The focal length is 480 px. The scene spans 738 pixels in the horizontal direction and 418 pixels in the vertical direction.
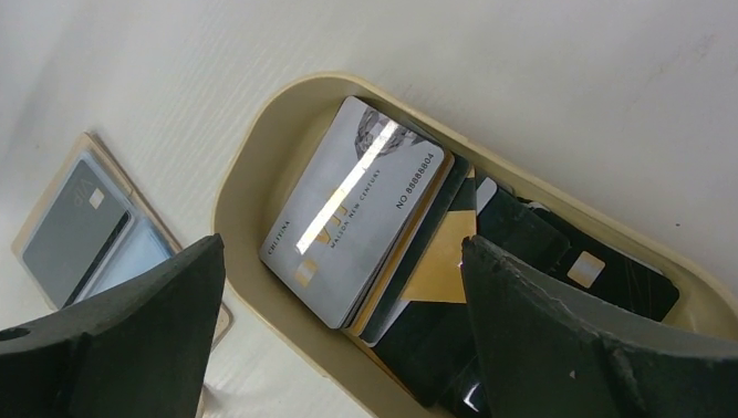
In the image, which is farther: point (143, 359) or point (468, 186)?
point (468, 186)

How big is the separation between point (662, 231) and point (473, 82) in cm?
9.1

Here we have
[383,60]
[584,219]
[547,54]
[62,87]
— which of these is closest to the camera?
[584,219]

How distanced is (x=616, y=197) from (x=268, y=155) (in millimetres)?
140

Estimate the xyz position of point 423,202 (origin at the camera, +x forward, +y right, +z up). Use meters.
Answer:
(0.190, 0.021, 0.003)

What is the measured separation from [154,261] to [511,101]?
0.661ft

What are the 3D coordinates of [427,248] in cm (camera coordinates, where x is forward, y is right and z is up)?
(19.0, 2.3, -1.5)

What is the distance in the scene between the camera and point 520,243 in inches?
7.03

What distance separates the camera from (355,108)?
202 mm

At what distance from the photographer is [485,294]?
0.412 ft

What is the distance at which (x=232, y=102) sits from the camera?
0.825 ft

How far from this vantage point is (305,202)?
0.209m

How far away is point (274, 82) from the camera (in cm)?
24.1

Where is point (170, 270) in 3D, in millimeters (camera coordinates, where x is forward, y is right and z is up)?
(109, -46, -14)

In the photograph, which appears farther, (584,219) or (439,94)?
(439,94)

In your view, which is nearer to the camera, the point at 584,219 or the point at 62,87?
the point at 584,219

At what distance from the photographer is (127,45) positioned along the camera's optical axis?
284 mm

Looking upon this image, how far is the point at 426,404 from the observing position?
0.623 ft

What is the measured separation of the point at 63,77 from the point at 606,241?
33.4 cm

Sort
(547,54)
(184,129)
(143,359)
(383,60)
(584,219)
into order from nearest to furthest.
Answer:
(143,359), (584,219), (547,54), (383,60), (184,129)

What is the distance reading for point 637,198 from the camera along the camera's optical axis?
0.180 metres

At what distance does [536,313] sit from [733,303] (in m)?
0.088

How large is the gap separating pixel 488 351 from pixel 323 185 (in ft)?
0.350
